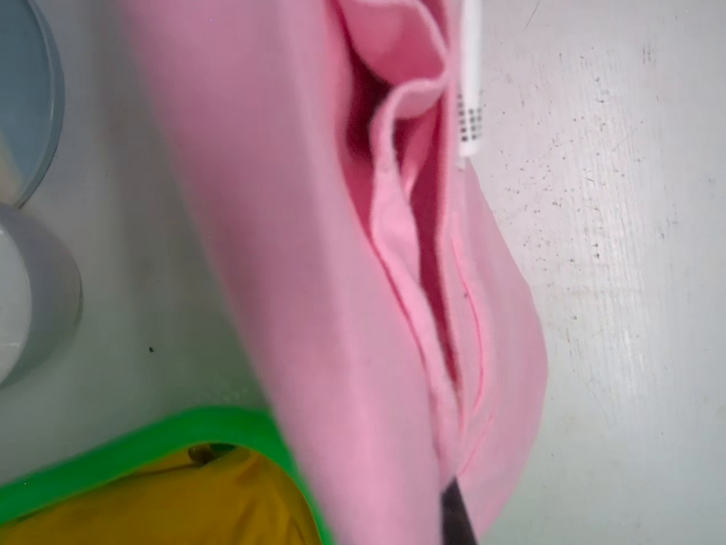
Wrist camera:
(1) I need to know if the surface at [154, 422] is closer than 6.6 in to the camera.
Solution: no
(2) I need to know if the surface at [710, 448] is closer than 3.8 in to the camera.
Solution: no
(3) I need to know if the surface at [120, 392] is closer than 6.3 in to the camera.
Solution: no
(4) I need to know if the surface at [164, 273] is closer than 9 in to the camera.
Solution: no
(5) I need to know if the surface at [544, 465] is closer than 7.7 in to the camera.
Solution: no
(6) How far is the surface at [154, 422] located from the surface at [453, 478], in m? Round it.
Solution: Around 0.29 m, point to point.
